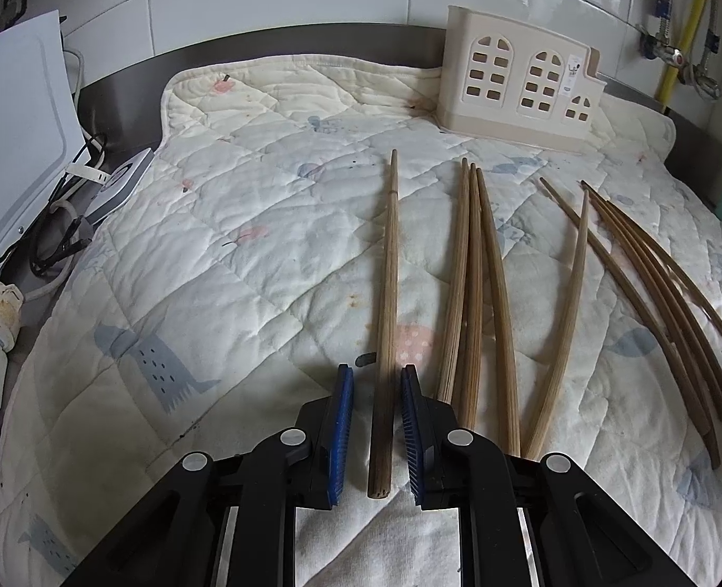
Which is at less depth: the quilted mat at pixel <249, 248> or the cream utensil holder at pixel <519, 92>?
the quilted mat

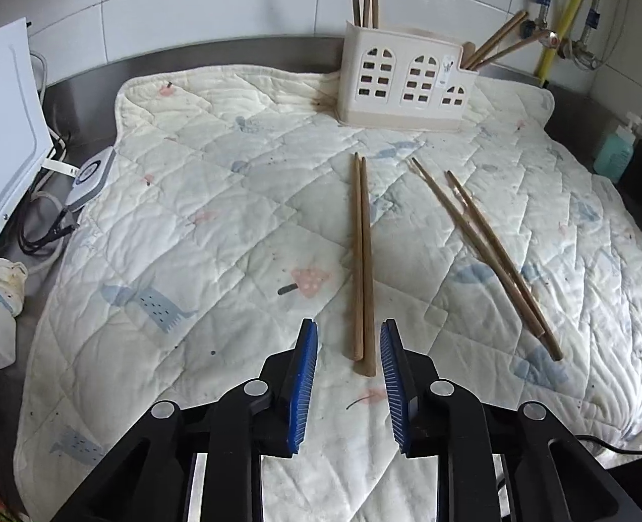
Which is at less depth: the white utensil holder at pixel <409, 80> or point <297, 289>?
point <297, 289>

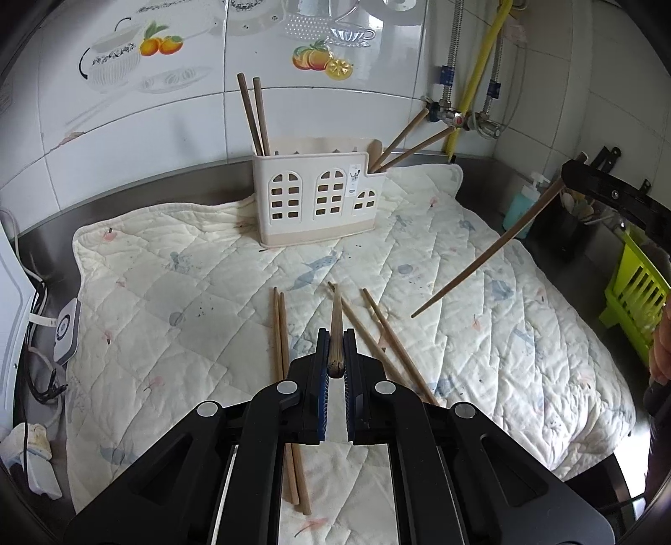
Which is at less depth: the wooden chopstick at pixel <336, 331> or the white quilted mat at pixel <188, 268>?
the wooden chopstick

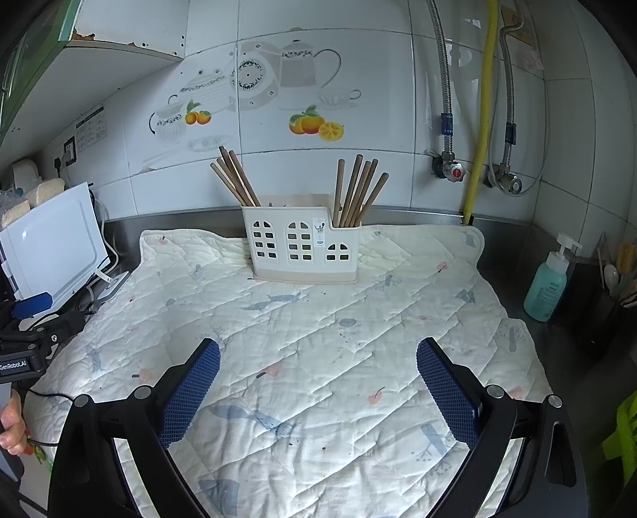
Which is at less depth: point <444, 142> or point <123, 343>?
point <123, 343>

